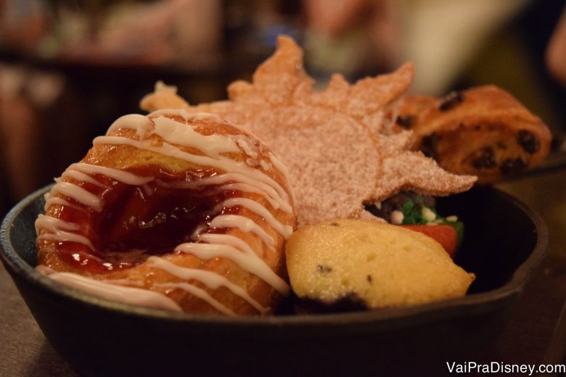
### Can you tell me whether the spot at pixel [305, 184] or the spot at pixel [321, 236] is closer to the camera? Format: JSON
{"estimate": "spot at pixel [321, 236]"}

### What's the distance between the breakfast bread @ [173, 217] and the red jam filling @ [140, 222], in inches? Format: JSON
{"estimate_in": 0.4}

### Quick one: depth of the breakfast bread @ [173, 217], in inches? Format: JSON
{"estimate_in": 11.1}

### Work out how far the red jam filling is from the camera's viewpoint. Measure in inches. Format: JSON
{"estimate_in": 11.0}

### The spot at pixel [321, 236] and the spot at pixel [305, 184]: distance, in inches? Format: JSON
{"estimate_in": 1.9}

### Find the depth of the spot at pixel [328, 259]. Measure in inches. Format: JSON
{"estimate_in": 10.2}

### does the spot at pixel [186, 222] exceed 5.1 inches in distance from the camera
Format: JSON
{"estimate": true}

